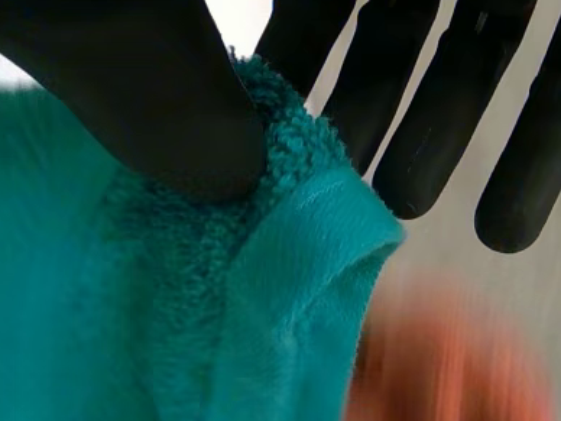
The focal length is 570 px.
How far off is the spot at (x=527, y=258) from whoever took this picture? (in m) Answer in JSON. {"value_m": 0.575}
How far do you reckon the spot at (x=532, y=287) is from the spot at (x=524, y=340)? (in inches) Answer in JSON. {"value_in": 2.3}
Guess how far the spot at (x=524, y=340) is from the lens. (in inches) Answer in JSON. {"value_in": 23.0}
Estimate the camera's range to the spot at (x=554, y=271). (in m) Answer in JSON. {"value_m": 0.566}
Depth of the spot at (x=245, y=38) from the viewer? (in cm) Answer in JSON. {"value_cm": 53.1}
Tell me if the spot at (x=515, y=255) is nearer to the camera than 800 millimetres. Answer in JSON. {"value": true}
